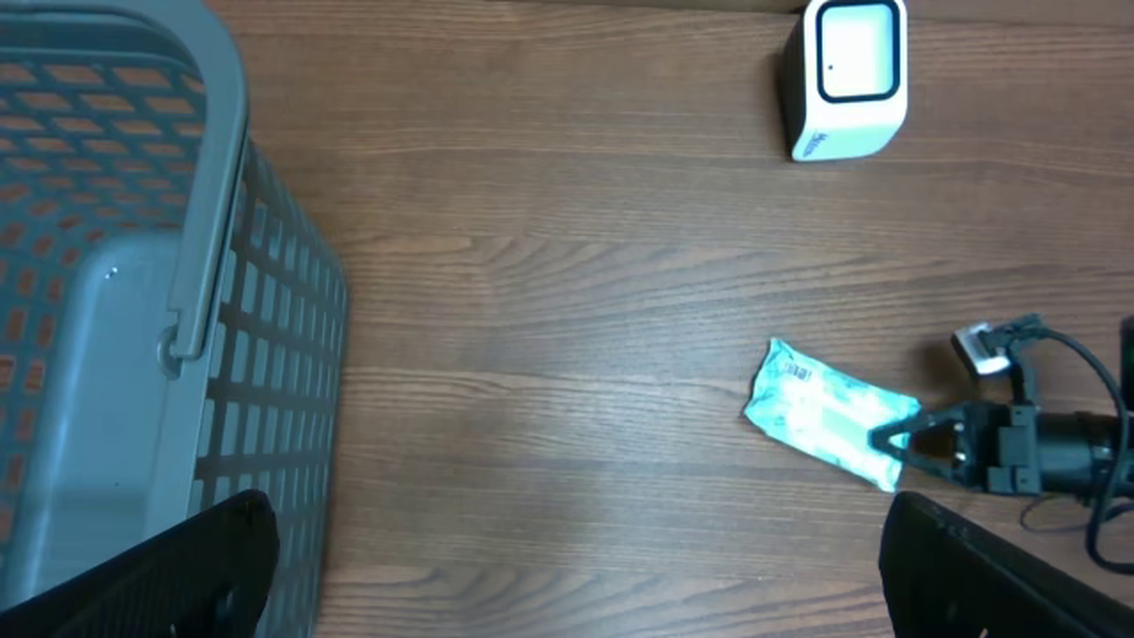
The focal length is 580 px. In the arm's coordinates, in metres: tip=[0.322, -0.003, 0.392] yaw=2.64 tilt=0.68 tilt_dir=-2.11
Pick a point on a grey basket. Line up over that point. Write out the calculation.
Grey basket: pixel (174, 284)
Going straight down, the gripper lands at: (551, 466)
Gap right in the picture ≈ -0.150 m
Gap up in the picture ≈ 0.073 m
Picture right, in the arm's axes = (cos(yaw), sin(yaw)) = (cos(2.64), sin(2.64)) = (-0.877, 0.481)
Picture up, in the arm's axes = (-sin(yaw), cos(yaw)) = (-0.481, -0.877)
Move = gap right · picture right + gap up · picture up = -0.150 · (-0.877, 0.481) + 0.073 · (-0.481, -0.877) = (0.096, -0.136) m
New position = tip + move = (0.322, -0.003) + (0.096, -0.136) = (0.418, -0.139) m
Length of the move = √(0.096² + (-0.136)²) = 0.166 m
Lined up to begin with (within 0.02 m)? 0.166 ≥ 0.02, so no
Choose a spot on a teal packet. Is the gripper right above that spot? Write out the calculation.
Teal packet: pixel (812, 408)
Going straight down, the gripper lands at: (551, 466)
Gap right in the picture ≈ 0.222 m
Gap up in the picture ≈ 0.050 m
Picture right, in the arm's axes = (cos(yaw), sin(yaw)) = (cos(2.64), sin(2.64)) = (-0.877, 0.481)
Picture up, in the arm's axes = (-sin(yaw), cos(yaw)) = (-0.481, -0.877)
Move = gap right · picture right + gap up · picture up = 0.222 · (-0.877, 0.481) + 0.050 · (-0.481, -0.877) = (-0.219, 0.063) m
New position = tip + move = (0.322, -0.003) + (-0.219, 0.063) = (0.103, 0.060) m
Length of the move = √((-0.219)² + 0.063²) = 0.228 m
Lined up (within 0.02 m)? 0.228 ≥ 0.02, so no
